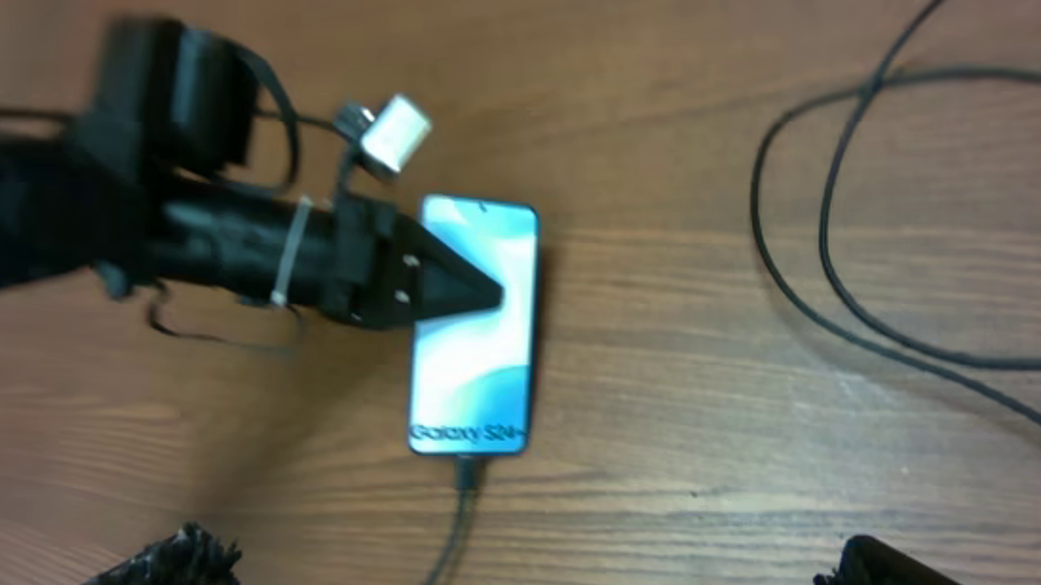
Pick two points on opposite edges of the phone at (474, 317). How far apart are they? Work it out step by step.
True size ≈ 16.4 cm
Opposite edges: (467, 453), (481, 199)
Size in the image = √((481 − 467)² + (453 − 199)²) = 254 px
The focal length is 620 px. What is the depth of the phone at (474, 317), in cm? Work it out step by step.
Distance from the camera = focal length × true size ÷ size in the image = 620 × 16.4 ÷ 254 = 40.0 cm
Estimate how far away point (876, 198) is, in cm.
37.3
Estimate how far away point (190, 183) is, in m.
0.32
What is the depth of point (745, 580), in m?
0.33
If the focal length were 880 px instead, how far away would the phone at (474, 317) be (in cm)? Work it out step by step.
Distance from the camera = focal length × true size ÷ size in the image = 880 × 16.4 ÷ 254 = 56.8 cm
